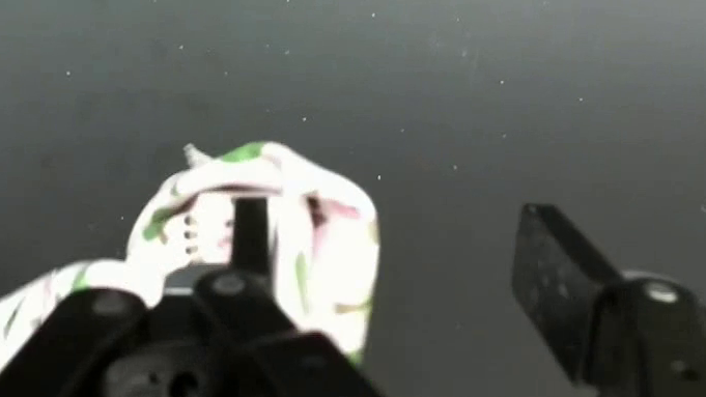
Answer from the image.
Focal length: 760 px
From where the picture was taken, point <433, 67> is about 451 mm away.
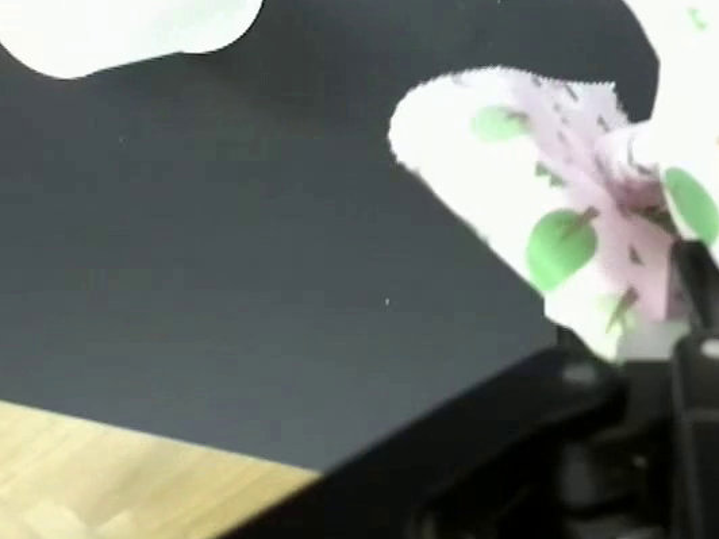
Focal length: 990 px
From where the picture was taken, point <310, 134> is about 530 mm away.
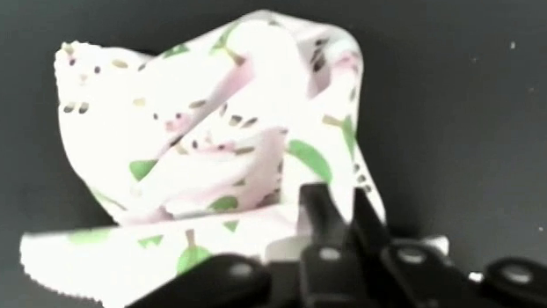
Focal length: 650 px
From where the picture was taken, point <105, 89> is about 197 mm away.
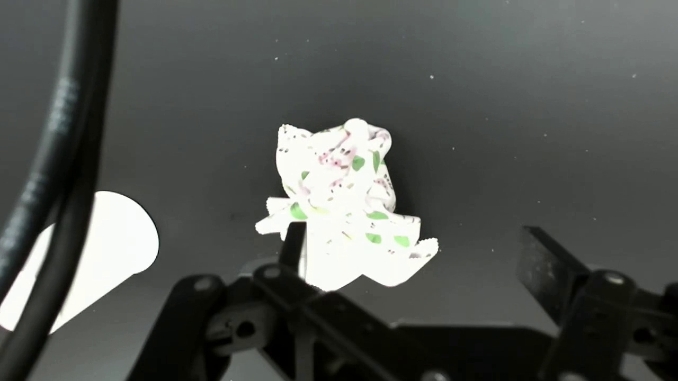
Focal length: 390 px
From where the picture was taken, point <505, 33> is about 282 mm away.
